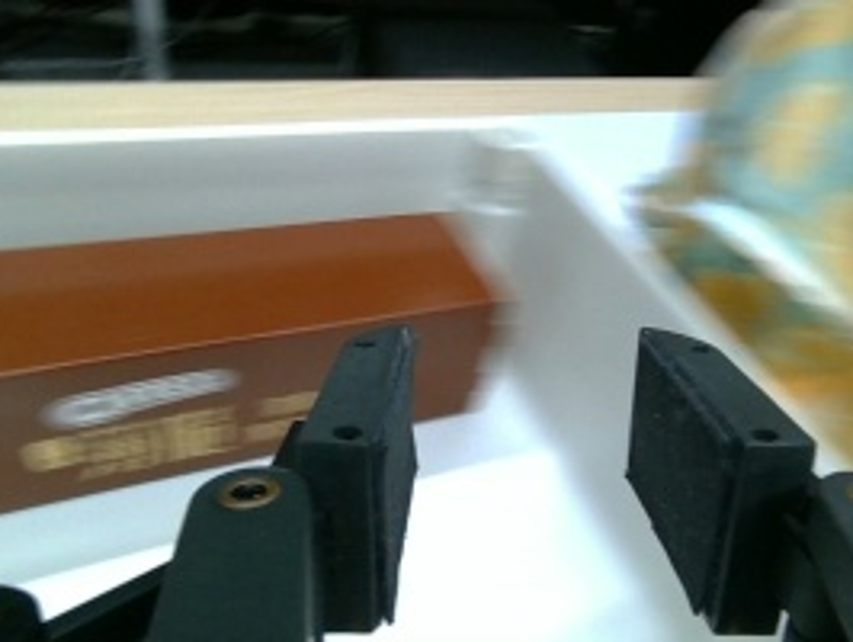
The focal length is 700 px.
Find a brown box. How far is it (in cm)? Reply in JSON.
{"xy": [27, 377], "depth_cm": 16.2}
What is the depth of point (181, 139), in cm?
19.6
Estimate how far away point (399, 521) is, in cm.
9.1
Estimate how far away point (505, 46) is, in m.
1.100
